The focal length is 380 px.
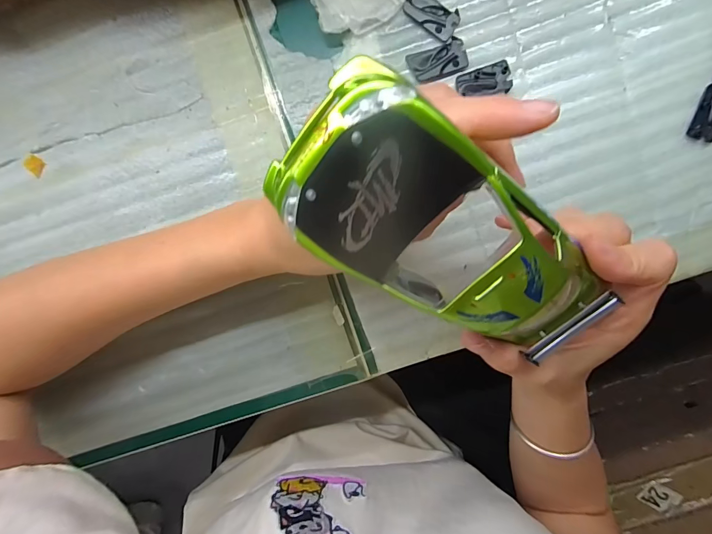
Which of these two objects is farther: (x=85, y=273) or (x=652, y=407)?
(x=652, y=407)

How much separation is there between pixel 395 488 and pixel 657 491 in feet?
1.19

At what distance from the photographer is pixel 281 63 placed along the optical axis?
23.2 cm

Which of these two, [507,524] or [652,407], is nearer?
[507,524]

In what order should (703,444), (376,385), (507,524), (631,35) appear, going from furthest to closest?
(703,444) → (376,385) → (507,524) → (631,35)

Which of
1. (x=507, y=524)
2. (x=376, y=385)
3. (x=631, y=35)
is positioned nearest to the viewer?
(x=631, y=35)

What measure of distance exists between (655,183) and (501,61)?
12.2 centimetres

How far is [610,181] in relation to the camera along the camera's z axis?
0.762 feet

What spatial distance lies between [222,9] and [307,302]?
183mm

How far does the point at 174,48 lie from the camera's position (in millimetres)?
233

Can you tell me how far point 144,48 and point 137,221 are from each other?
0.10 m

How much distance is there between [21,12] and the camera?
23.2cm

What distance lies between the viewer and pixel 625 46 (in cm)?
22.1

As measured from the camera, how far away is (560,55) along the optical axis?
0.22 meters

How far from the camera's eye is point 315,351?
0.26 meters

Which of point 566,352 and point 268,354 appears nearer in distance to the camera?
point 566,352

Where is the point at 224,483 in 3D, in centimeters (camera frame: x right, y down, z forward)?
(-12.0, 20.0, 36.1)

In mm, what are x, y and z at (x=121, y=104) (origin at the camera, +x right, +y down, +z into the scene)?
(-142, -99, 239)

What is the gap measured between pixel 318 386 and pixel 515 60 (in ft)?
0.79

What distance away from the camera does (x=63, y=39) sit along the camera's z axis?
23.3cm

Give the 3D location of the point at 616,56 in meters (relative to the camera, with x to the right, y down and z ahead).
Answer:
(0.155, -0.126, 0.222)

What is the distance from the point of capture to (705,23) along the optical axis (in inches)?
8.57
